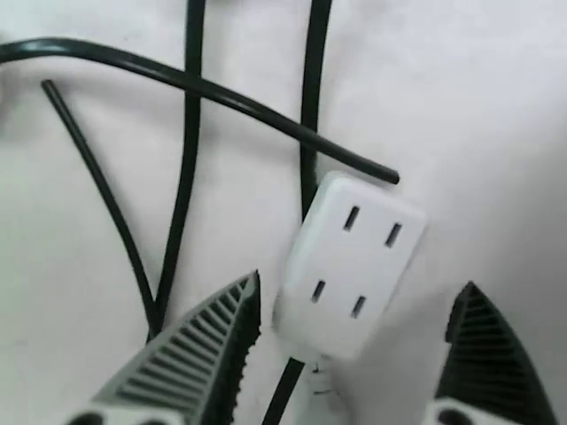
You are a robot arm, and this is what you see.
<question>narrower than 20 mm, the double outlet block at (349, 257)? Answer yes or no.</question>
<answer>No.</answer>
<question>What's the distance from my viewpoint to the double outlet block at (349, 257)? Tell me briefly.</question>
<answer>The camera is 121 mm from the double outlet block at (349, 257).</answer>
